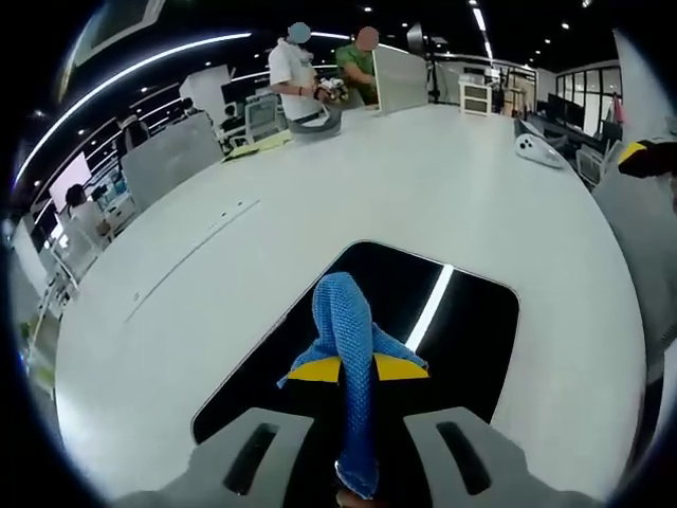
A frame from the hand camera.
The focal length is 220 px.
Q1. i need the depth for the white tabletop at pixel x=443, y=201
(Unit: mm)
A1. 256

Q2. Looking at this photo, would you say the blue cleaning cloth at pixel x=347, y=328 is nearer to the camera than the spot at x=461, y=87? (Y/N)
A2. Y.

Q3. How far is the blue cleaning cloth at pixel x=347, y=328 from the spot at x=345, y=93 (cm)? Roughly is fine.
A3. 161

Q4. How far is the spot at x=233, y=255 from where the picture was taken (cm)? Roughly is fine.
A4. 24

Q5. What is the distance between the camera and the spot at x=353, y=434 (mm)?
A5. 72

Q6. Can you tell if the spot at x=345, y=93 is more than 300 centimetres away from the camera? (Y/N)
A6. N.

